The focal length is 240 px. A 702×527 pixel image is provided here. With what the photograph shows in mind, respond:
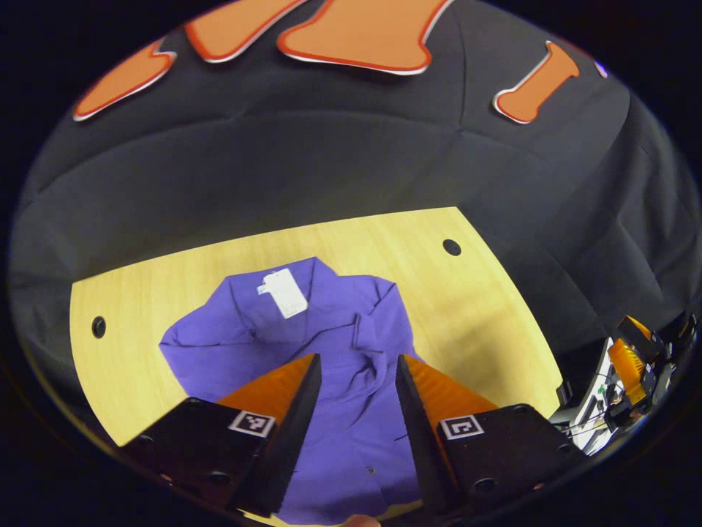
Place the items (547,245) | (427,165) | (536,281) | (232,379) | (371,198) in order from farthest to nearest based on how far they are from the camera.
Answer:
(536,281) > (547,245) > (371,198) > (427,165) > (232,379)

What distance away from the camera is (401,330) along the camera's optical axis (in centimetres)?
41.0

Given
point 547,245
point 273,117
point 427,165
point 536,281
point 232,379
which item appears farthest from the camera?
point 536,281

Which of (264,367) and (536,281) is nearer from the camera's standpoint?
(264,367)

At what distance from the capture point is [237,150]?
253 mm

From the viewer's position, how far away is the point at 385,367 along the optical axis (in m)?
0.339

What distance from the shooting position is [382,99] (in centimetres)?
22.4

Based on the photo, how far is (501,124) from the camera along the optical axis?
303mm

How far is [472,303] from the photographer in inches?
19.42

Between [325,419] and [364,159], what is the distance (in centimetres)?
48.4

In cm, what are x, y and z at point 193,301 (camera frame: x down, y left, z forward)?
(8.3, 31.1, 38.0)

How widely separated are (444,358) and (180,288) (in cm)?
55.8

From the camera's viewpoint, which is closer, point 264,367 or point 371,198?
point 264,367

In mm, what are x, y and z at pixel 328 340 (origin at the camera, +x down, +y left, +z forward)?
(149, 39, 379)

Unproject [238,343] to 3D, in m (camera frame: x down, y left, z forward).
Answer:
(0.154, 0.194, 0.347)

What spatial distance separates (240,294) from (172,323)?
0.165 meters

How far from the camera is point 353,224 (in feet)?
1.850

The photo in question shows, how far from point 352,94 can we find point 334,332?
40.5 centimetres

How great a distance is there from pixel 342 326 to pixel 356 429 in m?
0.209

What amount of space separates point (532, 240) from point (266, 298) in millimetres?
821

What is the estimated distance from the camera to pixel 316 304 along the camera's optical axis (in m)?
0.414

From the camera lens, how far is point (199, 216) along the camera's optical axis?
1.107 ft
